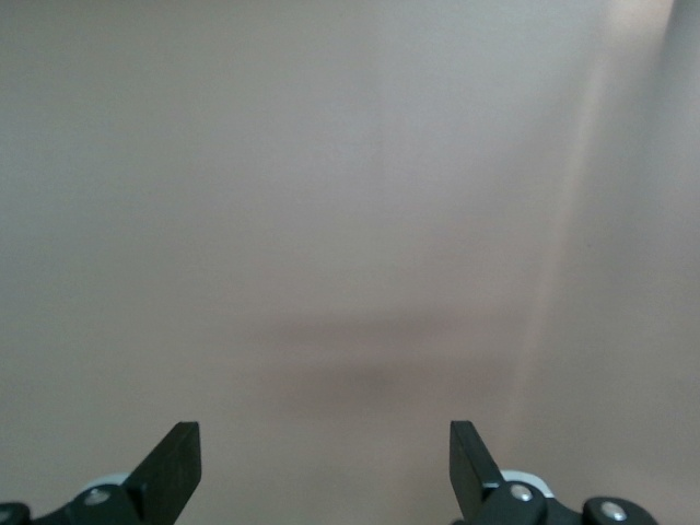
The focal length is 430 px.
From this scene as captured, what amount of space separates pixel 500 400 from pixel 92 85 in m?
0.71

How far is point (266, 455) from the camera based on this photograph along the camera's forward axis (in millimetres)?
624

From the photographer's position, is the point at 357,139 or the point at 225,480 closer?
the point at 357,139

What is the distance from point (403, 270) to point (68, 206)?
477 millimetres

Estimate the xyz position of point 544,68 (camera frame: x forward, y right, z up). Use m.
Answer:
(0.532, 0.241, 0.252)

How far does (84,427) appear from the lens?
2.083 feet

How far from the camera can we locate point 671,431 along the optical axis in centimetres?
58.5

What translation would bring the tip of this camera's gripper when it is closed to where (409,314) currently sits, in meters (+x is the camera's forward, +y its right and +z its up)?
(0.420, 0.088, -0.003)

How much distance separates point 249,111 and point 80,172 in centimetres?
25.4

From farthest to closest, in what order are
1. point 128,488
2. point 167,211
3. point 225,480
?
point 225,480 → point 167,211 → point 128,488

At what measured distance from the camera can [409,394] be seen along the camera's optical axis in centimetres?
60.0

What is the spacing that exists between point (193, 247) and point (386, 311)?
28.3cm

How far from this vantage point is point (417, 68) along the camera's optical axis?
54.1cm

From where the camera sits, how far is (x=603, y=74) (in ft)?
1.74

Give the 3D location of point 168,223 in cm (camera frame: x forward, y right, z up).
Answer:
(58.7, -25.6, 6.1)

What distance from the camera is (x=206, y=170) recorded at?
0.57 meters

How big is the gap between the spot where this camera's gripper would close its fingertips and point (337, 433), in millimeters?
484

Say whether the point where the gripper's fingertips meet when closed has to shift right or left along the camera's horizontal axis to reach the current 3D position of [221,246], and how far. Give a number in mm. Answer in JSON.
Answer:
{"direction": "left", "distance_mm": 173}

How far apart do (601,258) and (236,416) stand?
553 millimetres

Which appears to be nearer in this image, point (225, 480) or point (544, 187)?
point (544, 187)

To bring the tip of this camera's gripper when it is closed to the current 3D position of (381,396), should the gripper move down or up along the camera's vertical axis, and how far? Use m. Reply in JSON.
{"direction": "down", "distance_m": 0.122}

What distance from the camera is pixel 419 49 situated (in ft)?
1.76

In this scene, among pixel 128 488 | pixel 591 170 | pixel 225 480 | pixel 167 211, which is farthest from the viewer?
pixel 225 480

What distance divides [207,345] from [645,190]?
0.63 meters

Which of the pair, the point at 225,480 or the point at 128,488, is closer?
the point at 128,488

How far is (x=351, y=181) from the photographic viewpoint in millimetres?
565

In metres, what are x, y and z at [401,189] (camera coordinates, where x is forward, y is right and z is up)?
(0.563, 0.064, 0.103)
